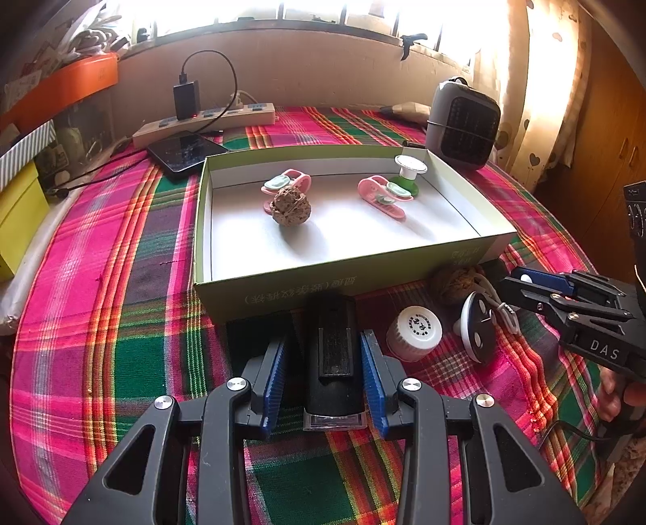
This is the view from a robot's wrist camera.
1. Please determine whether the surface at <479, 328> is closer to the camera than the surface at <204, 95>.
Yep
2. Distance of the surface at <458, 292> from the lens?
0.138 m
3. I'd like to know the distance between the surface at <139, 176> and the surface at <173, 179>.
0.064 m
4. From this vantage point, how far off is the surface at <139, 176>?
0.230 m
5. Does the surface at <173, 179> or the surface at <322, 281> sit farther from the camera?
The surface at <173, 179>
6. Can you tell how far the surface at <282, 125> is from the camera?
0.357 m
